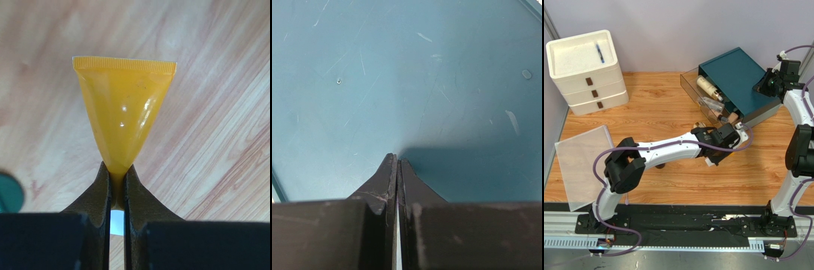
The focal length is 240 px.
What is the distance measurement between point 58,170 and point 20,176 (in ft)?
0.127

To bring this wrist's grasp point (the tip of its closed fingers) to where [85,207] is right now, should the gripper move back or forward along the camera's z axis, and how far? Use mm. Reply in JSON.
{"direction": "back", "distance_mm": 68}

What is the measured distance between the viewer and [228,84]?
192 mm

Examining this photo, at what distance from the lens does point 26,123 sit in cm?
20.7

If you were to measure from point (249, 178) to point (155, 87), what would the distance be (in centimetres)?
15.6

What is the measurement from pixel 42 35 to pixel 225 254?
19.6 cm

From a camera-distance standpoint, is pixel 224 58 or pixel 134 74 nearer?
pixel 134 74

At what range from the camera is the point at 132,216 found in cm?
7.3

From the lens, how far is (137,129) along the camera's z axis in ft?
0.361

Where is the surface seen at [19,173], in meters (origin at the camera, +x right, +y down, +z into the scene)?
(-0.109, 0.036, 0.223)

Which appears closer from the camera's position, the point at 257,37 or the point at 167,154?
the point at 257,37

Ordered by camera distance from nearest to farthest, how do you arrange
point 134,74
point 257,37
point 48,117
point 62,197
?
point 134,74 < point 257,37 < point 48,117 < point 62,197

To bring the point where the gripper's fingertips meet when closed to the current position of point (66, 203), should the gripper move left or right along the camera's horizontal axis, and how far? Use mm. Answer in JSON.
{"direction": "left", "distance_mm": 57}

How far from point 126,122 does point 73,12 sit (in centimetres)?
11.8

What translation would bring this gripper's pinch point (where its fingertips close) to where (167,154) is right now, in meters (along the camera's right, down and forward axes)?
(0.038, -0.003, 0.064)

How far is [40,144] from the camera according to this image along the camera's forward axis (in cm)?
21.3

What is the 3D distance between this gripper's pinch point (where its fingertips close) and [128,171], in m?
0.026

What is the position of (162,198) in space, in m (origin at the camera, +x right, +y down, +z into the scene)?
(0.025, 0.059, 0.227)

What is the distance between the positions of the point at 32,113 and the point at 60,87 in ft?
0.113

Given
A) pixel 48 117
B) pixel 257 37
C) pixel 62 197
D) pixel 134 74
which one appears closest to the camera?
pixel 134 74

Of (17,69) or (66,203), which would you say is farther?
(66,203)

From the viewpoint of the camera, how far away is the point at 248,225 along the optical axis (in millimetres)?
34

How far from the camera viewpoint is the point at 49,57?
0.188m

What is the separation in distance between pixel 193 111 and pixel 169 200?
8.6 cm

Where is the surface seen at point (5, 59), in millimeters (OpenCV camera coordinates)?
(-105, -61, 189)

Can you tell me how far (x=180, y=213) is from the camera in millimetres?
232

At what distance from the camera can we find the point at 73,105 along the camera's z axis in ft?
0.658
